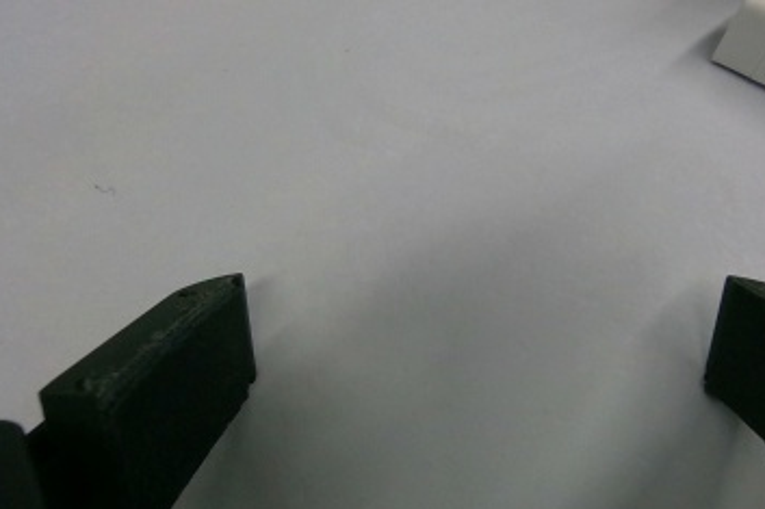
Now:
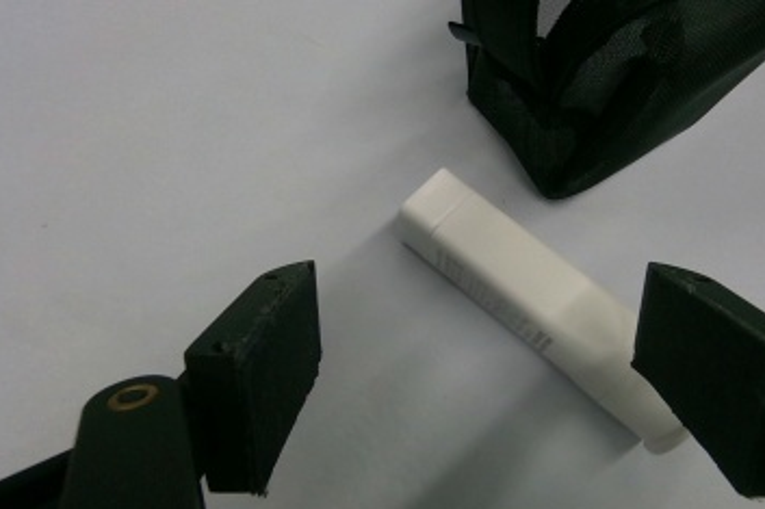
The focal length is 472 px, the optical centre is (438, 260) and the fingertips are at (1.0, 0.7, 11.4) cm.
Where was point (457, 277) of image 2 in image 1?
out of view
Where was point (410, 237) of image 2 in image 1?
[741, 46]
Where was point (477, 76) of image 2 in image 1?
out of view
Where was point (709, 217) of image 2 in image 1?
out of view
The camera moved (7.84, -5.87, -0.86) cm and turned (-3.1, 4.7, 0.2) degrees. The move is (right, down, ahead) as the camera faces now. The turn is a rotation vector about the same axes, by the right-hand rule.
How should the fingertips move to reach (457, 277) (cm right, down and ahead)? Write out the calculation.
Match in image 1: out of view, so can't triangulate
Depth by eye ~ 13.3 cm
Right of the camera = (x - centre x) * depth / focal length = (457 - 438) * 13.3 / 472 = 0.5 cm
Down from the camera = (y - centre y) * depth / focal length = (277 - 260) * 13.3 / 472 = 0.5 cm
From the fingertips = (right, down, depth) - fingertips = (0.5, 0.5, 13.3) - (1.0, 0.7, 11.4) = (-0.5, -0.2, 1.9) cm
Between the fingers? no
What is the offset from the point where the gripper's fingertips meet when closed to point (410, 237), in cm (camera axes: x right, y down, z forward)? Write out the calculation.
Match in image 1: (741, 46)
Lens distortion: small
Corrected for the turn = (741, 46) rotated by (3.1, -4.7, -0.2) degrees = (695, 25)
Disparity in x = 695 - 410 = 285 px
Pixels from centre = 695 - 438 = 257 px
Depth = (focal length * move right - pixels from centre * move ahead) / disparity = (472 * 7.84 - 257 * (-0.86)) / 285 = (3700.48 - (-221.02)) / 285 = 3921.5 / 285 = 13.8 cm
Right of the camera = (x - centre x) * depth / focal length = (410 - 438) * 13.8 / 472 = -0.8 cm
Down from the camera = (y - centre y) * depth / focal length = (237 - 260) * 13.8 / 472 = -0.7 cm
From the fingertips = (right, down, depth) - fingertips = (-0.8, -0.7, 13.8) - (1.0, 0.7, 11.4) = (-1.8, -1.4, 2.4) cm
Between the fingers? no
